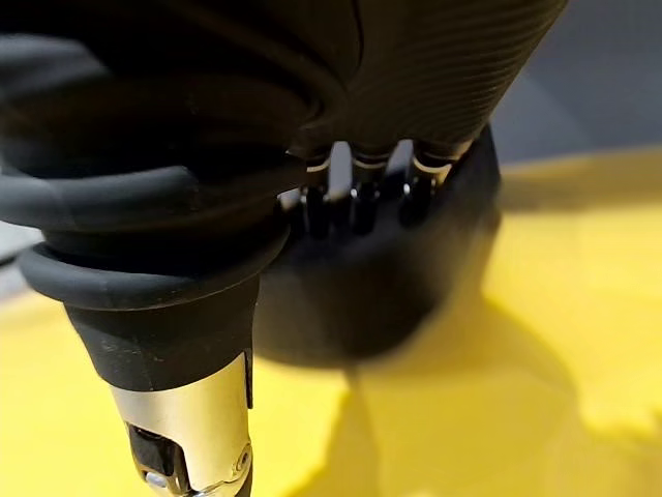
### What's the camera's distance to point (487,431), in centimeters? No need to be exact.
Maybe 11 centimeters.

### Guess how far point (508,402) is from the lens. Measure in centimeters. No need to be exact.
The camera is 11 centimeters from point (508,402).

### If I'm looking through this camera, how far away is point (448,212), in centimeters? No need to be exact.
About 15 centimeters from the camera.

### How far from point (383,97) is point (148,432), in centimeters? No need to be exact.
Straight line: 10 centimeters.

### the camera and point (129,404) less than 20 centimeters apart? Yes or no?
Yes

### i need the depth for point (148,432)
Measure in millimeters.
Estimated at 69 millimeters.

